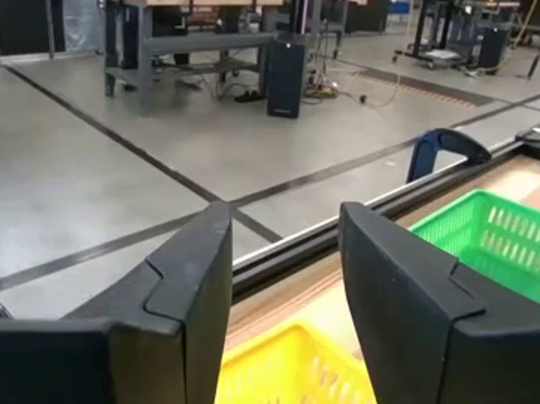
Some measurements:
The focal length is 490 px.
1. would the yellow bin at (290, 370) travel farther from the camera or closer to it on its way to the green bin at (534, 251)?
A: farther
B: closer
A
2. Suppose the gripper doesn't move. Would the green bin at (534, 251) need to move left to come in line with it?
A: No
B: Yes
B
3. Which way, up or down in the image, would the green bin at (534, 251) have to slide to end up at the yellow bin at (290, 370)?
A: up
B: down
B
4. The yellow bin at (290, 370) is the target. Which way does the green bin at (534, 251) have to move in the image to reach it, right or left?
A: left
B: right
A
